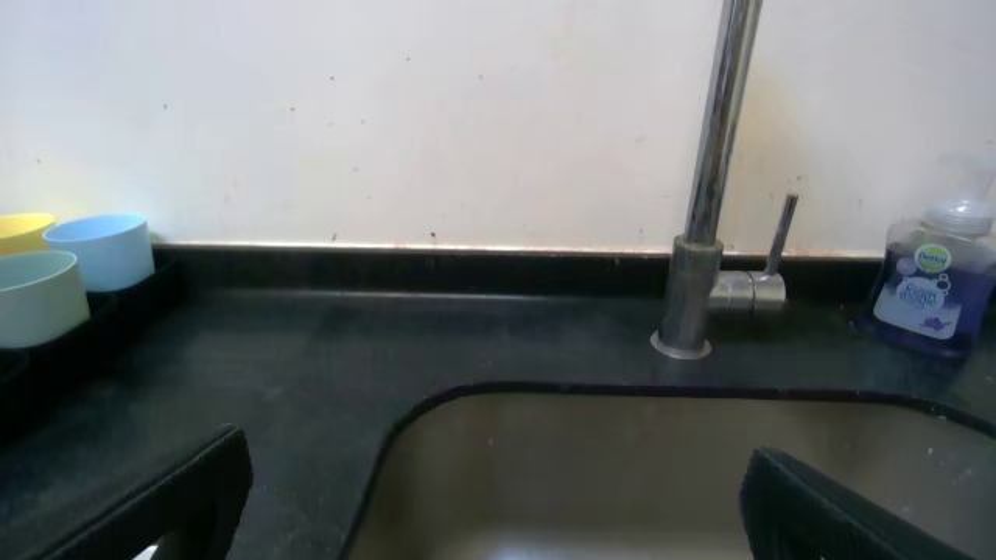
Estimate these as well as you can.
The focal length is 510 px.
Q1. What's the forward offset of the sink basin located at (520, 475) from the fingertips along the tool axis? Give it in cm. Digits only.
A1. 20.5

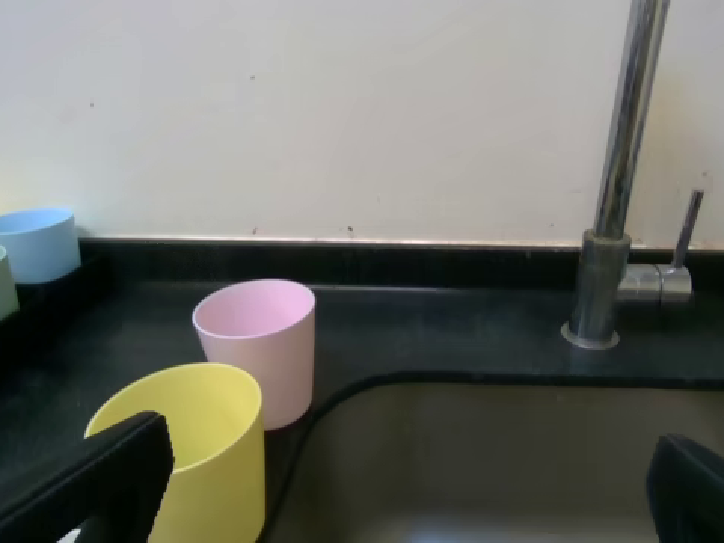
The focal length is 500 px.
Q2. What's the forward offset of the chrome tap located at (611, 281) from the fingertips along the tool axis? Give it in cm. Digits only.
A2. 28.0

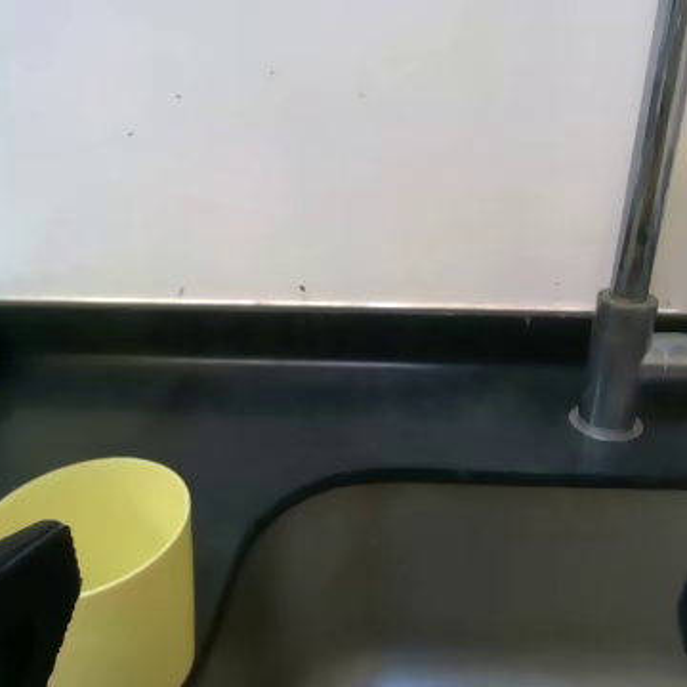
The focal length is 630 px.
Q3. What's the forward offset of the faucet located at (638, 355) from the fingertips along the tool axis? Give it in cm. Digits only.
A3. 28.1

